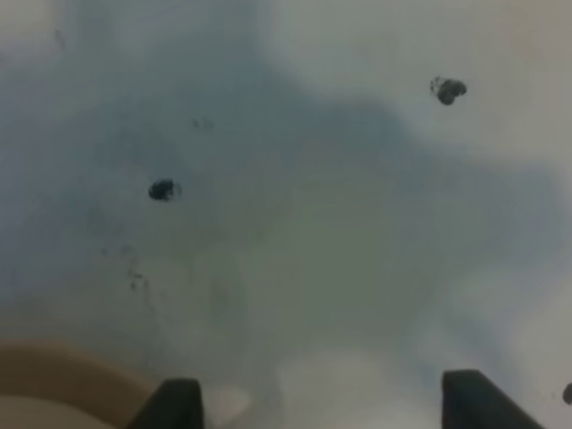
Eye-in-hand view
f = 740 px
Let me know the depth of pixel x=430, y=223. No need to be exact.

about 192 millimeters

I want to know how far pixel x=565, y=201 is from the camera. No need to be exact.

about 194 millimeters

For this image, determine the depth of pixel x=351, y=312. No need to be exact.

about 191 millimeters

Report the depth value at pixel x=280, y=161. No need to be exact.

about 190 millimeters

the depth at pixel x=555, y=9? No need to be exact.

about 194 millimeters

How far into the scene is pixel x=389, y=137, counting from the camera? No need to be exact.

about 192 millimeters

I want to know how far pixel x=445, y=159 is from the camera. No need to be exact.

about 192 millimeters

